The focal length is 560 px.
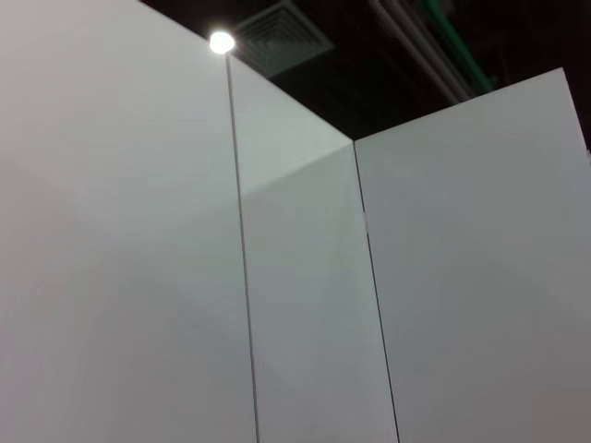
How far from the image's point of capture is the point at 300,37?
3377 mm

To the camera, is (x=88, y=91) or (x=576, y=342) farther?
(x=576, y=342)

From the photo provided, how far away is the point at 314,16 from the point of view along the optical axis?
3.253 meters

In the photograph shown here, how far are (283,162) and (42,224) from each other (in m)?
0.428

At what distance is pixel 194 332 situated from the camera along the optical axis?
0.616 metres

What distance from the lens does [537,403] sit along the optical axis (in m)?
0.837

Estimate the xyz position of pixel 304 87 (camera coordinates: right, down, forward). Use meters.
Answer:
(0.099, -0.913, 3.753)

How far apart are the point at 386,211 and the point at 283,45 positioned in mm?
2615

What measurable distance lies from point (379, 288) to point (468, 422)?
256mm

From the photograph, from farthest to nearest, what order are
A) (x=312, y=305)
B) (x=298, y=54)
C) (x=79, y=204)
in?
(x=298, y=54), (x=312, y=305), (x=79, y=204)

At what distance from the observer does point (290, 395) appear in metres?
0.726

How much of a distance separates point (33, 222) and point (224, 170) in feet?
0.938

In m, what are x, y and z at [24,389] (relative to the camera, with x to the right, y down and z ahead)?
(-0.209, 0.131, 0.449)

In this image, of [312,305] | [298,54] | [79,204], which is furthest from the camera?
[298,54]

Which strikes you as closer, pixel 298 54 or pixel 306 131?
pixel 306 131

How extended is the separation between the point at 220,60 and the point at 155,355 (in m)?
0.424

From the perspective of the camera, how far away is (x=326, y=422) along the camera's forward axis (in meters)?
0.775

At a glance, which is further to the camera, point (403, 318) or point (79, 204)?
point (403, 318)

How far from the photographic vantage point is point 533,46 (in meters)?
3.835

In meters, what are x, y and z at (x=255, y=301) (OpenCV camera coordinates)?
(-0.044, 0.099, 0.720)

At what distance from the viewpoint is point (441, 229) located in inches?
38.17

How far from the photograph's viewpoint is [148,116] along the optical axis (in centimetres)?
64.3

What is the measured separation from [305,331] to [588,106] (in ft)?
14.117
